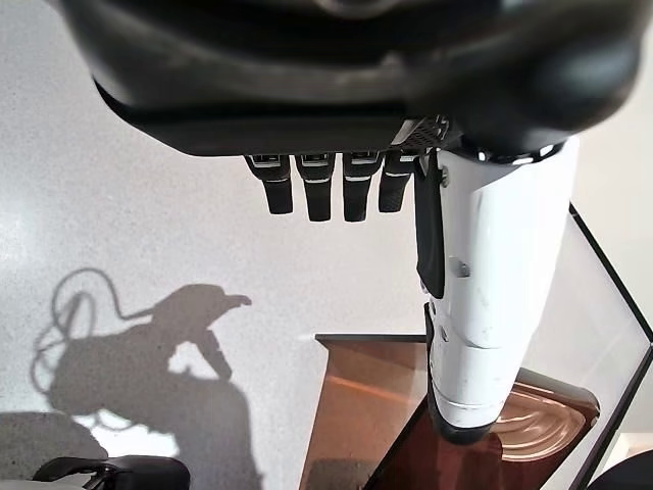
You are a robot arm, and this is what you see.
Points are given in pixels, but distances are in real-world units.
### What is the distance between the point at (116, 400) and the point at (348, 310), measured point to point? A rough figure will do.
41 centimetres.

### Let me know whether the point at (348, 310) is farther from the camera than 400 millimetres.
Yes.

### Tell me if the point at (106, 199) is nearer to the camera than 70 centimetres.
Yes.

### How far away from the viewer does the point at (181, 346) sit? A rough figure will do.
52 centimetres.

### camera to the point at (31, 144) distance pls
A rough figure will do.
53 centimetres.

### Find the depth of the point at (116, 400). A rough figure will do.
45 centimetres.

